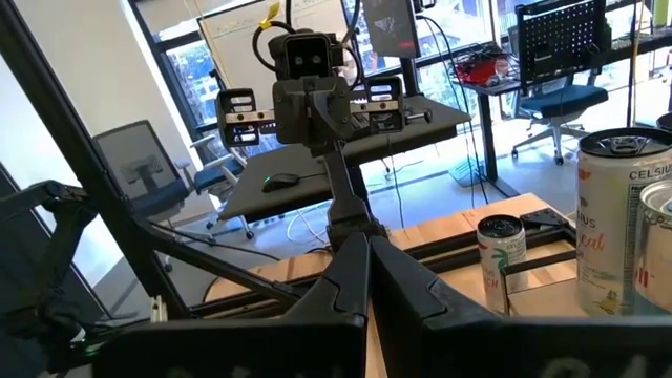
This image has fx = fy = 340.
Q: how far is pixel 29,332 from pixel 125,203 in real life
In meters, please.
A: 0.317 m
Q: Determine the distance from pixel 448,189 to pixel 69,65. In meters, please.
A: 3.359 m
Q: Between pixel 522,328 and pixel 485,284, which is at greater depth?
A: pixel 485,284
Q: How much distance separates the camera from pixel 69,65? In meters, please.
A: 2.897 m
